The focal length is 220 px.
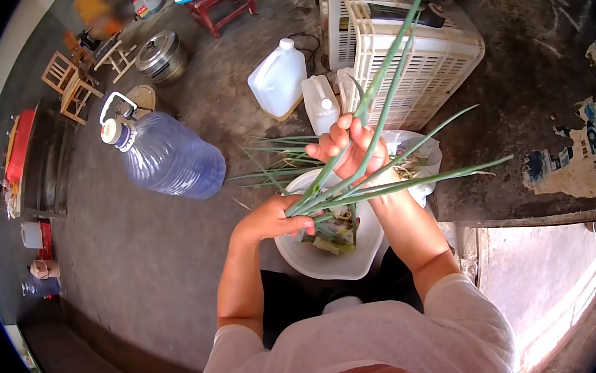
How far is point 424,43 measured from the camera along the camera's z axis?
12.24 inches

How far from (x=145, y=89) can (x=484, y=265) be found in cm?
166.7

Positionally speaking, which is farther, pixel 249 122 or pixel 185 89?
pixel 185 89

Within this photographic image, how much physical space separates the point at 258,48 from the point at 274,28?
15.7 centimetres

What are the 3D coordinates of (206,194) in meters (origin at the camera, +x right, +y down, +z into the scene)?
(-0.352, 0.034, 0.798)

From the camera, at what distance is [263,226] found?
338mm

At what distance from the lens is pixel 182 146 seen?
545 millimetres

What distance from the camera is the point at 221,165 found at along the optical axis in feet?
2.61

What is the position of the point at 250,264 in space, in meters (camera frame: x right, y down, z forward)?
(-0.082, 0.134, 0.357)

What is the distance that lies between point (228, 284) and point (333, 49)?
2.669ft

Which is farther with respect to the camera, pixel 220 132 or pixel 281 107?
pixel 220 132

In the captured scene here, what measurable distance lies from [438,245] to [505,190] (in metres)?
0.27

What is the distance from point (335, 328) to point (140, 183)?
0.58m

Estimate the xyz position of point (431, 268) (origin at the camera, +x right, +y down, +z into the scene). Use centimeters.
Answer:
(21.5, 13.7, 29.5)

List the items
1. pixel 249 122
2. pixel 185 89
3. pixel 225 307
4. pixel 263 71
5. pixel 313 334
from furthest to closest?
pixel 185 89
pixel 249 122
pixel 263 71
pixel 225 307
pixel 313 334

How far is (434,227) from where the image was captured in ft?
1.02

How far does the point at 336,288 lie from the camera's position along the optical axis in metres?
0.59

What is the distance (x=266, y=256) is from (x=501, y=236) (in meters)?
1.04

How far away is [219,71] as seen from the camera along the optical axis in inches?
36.68

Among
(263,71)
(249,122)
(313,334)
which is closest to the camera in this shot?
(313,334)

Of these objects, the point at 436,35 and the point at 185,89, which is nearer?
the point at 436,35

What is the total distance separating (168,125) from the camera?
509mm

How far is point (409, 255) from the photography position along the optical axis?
0.33 m
